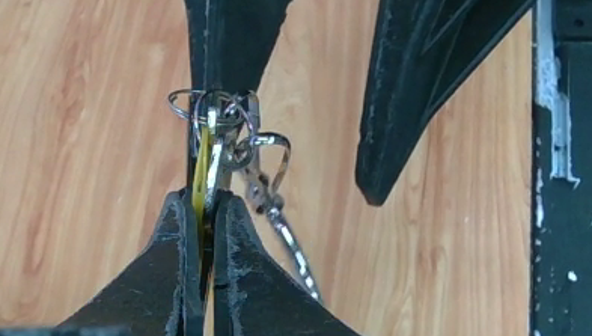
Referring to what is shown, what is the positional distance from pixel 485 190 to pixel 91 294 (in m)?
0.294

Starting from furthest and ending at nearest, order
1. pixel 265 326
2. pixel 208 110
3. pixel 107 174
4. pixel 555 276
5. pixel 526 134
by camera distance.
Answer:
pixel 107 174
pixel 526 134
pixel 555 276
pixel 208 110
pixel 265 326

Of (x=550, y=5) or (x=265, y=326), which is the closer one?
(x=265, y=326)

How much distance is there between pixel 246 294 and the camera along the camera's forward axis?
9.0 cm

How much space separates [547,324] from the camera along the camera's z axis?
42.5 cm

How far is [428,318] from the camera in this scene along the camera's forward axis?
0.440 meters

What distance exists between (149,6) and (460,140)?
0.943 feet

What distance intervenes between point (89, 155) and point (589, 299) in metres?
0.372

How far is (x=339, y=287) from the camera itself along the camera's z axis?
0.455 m

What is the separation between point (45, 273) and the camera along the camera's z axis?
0.494m

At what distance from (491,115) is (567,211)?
8.2 cm

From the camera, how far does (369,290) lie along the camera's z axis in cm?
45.1

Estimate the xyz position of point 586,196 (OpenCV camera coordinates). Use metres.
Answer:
(0.185, 0.018, 0.447)

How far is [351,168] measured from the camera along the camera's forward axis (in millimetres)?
483

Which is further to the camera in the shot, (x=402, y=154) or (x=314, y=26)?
(x=314, y=26)

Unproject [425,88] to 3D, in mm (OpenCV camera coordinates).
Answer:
(31, -20, 163)

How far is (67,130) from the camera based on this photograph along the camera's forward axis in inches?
21.07

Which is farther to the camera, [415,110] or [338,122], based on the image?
[338,122]

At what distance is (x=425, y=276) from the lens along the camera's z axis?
44.8 centimetres

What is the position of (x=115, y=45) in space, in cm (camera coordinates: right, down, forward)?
(-16.0, -10.8, 55.5)

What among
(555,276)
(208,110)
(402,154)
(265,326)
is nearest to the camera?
(265,326)

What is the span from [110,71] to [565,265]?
376mm

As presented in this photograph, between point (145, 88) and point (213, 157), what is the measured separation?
0.419 meters
